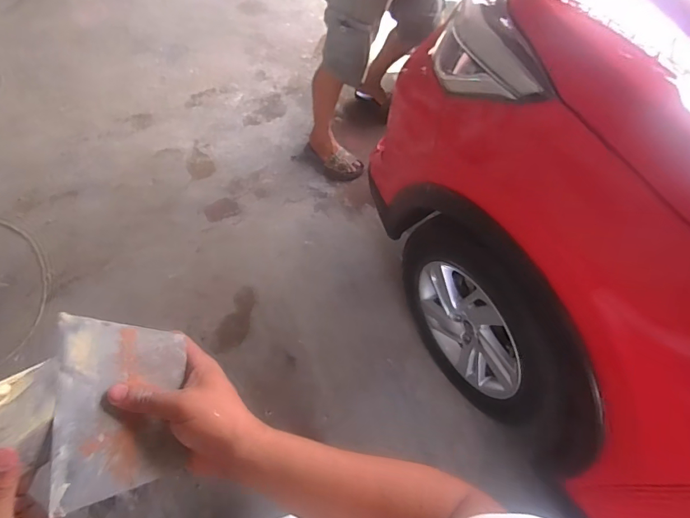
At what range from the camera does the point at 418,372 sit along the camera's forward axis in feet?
5.24

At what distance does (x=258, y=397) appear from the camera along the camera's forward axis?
1.52 m

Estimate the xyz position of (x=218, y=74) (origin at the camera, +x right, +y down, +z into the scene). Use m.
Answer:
(-0.634, -0.913, 2.205)

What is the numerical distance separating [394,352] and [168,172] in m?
1.23

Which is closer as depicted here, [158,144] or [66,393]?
[66,393]

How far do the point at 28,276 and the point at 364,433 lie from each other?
1.41m

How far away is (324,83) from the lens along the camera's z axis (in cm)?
166.1

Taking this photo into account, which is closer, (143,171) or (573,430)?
(573,430)

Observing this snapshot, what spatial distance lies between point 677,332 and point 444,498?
75.3 cm

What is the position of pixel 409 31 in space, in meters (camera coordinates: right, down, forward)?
(0.237, -0.840, 1.671)

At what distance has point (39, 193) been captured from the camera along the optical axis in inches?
70.58

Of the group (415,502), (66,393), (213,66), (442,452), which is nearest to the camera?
(66,393)

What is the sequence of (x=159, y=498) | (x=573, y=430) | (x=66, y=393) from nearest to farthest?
(x=66, y=393), (x=573, y=430), (x=159, y=498)

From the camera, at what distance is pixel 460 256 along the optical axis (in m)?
1.19

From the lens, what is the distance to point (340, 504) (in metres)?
0.36

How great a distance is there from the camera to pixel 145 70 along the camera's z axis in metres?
2.16

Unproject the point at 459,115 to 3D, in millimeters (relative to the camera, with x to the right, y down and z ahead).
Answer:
(296, -369, 1161)

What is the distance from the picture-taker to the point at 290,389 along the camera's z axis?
151.7cm

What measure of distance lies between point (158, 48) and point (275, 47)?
0.59m

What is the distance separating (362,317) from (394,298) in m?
0.15

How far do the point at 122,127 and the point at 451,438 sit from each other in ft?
6.32

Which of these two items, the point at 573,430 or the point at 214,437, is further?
the point at 573,430

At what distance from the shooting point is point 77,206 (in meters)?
1.76
